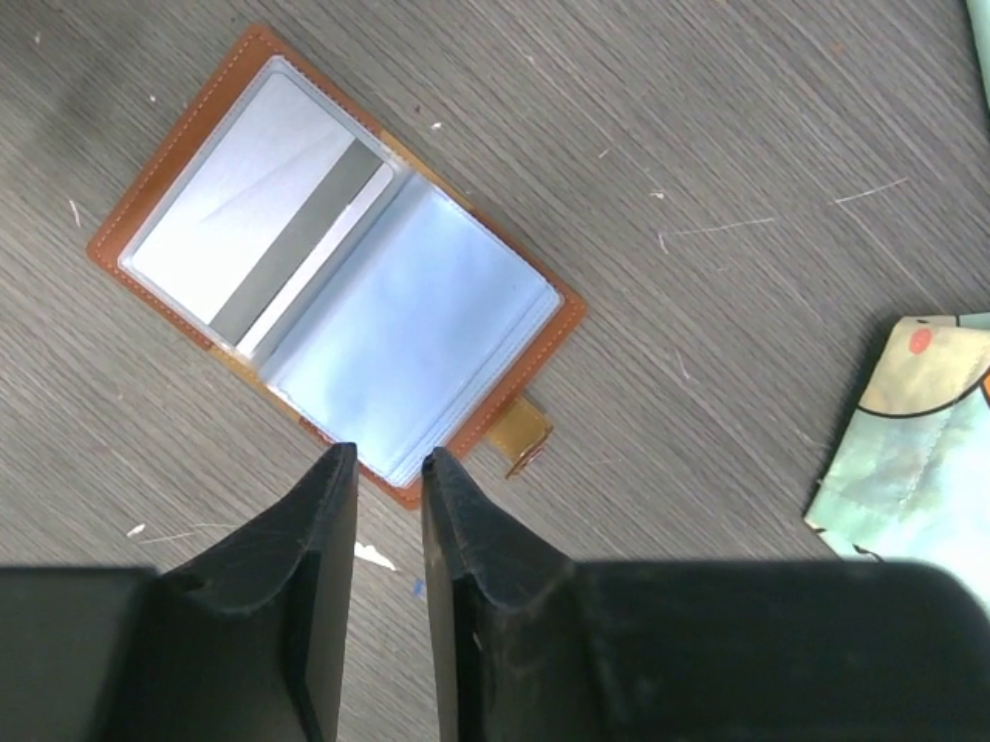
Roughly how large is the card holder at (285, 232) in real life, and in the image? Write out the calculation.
True size ≈ 17.7 cm
Opposite edges: (169, 136), (546, 435)
Size in pixels = √((546 - 169)² + (435 - 136)²) = 481 px
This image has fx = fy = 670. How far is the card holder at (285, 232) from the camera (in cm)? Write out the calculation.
Depth = focal length · true size / size in pixels = 670 · 17.7 / 481 = 24.7 cm
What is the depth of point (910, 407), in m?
0.240
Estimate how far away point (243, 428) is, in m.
0.260
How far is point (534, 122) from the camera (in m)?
0.245
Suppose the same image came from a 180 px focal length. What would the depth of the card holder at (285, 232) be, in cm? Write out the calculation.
Depth = focal length · true size / size in pixels = 180 · 17.7 / 481 = 6.6 cm
